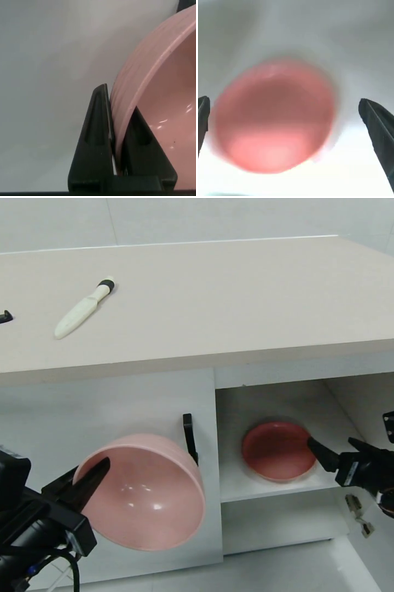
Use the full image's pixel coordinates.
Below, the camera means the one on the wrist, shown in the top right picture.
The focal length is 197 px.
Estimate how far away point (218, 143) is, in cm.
30.1
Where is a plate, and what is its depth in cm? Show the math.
Position in the image: (275, 115)
Edges: (229, 161), (319, 72)
Size in pixels = √((319 - 229)² + (161 - 72)²) = 127 px
Physical size ≈ 19.3 cm
Distance = focal length · physical size / size in pixels = 197 · 19.3 / 127 = 29.9 cm
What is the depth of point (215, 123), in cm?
32.5
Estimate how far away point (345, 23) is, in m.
0.358
